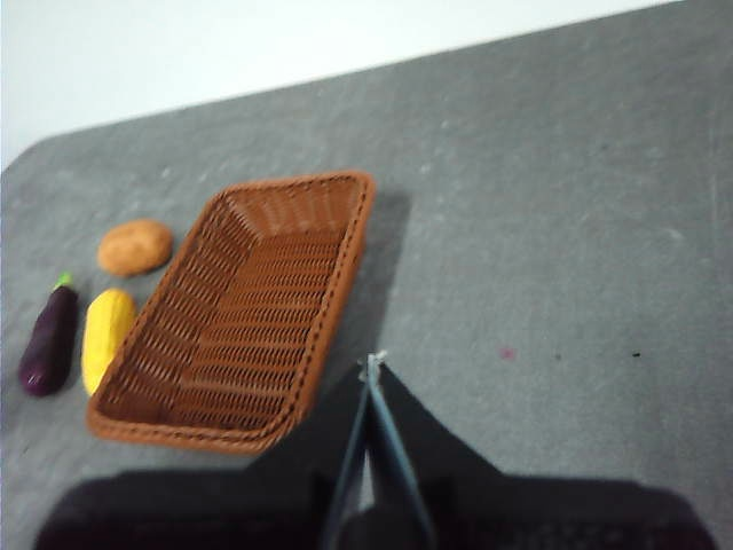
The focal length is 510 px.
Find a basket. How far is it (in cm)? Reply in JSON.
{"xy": [246, 308], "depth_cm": 50.7}
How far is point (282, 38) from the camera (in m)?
0.765
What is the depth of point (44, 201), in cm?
80.8
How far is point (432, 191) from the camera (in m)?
0.550
